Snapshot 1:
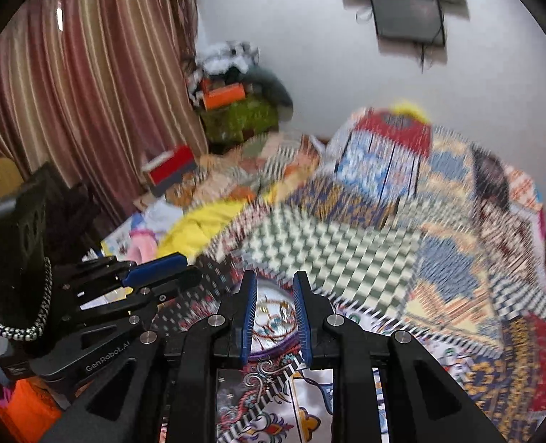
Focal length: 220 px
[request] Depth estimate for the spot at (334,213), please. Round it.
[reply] 0.46 m from the camera.
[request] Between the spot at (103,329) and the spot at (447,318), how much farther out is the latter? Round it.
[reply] That's about 0.10 m.
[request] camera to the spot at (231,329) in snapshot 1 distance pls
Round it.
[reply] Roughly 0.07 m.
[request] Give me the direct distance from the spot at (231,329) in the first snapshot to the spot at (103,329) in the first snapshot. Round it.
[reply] Looks like 0.08 m.
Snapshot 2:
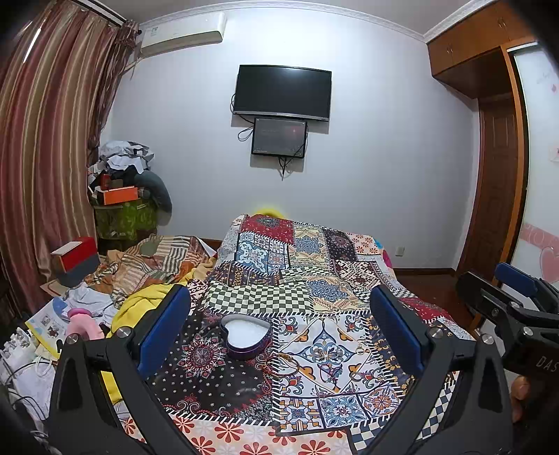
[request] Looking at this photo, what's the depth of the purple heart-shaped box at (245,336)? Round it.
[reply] Roughly 0.36 m from the viewpoint.
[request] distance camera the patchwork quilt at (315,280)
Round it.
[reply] 0.62 m, roughly.
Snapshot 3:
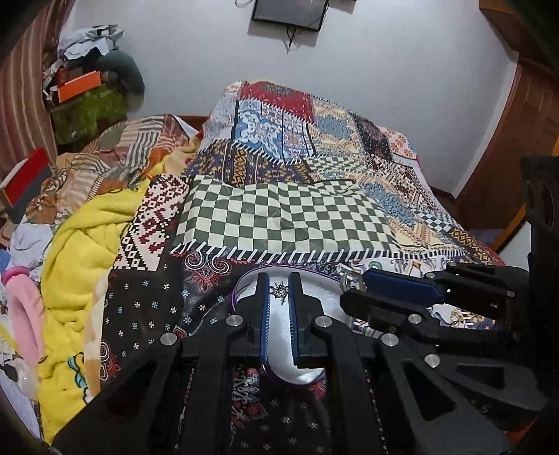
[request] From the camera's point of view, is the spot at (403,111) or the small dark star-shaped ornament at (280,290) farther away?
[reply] The spot at (403,111).
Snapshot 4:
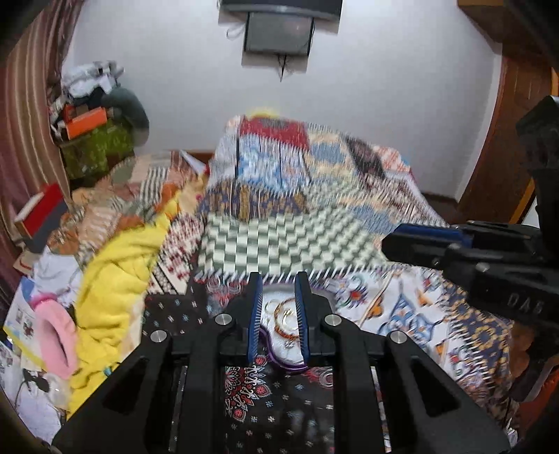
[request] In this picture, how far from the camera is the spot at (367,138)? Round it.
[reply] The depth is 1.45 m.
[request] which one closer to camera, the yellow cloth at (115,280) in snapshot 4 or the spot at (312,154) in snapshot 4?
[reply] The nearer one is the yellow cloth at (115,280) in snapshot 4.
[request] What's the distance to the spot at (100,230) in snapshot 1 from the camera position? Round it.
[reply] 1.33 m.
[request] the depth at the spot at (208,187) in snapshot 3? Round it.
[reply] The spot at (208,187) in snapshot 3 sits about 0.24 m away.
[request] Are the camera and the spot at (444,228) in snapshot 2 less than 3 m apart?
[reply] Yes
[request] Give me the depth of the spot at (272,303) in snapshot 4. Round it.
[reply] It's about 0.23 m away.
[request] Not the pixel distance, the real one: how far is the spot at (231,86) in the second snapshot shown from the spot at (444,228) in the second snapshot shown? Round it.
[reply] Close to 2.41 m.
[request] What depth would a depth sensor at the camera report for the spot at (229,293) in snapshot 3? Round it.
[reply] About 0.18 m.
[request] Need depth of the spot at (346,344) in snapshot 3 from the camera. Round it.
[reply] Its depth is about 0.06 m.
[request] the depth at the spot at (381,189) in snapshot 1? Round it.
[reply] The depth is 0.49 m.
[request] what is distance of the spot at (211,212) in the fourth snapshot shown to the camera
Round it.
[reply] It's roughly 0.45 m from the lens.
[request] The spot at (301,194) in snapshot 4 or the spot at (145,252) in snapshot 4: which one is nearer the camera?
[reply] The spot at (145,252) in snapshot 4 is nearer the lens.
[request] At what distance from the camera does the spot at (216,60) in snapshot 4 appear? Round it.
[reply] Roughly 1.03 m.
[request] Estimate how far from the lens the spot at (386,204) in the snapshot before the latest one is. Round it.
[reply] About 0.30 m from the camera.
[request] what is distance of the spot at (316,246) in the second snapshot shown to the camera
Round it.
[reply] 0.93 m or so.
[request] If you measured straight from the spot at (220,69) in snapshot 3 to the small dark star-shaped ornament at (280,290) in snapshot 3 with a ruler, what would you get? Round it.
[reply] Close to 1.41 m.
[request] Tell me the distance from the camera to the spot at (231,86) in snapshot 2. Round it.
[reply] Estimated at 1.44 m.
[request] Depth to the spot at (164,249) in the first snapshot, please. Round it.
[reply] 0.48 m or so.
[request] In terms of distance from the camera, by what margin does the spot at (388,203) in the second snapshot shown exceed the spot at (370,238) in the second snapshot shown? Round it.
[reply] The spot at (388,203) in the second snapshot shown is 0.67 m farther back.
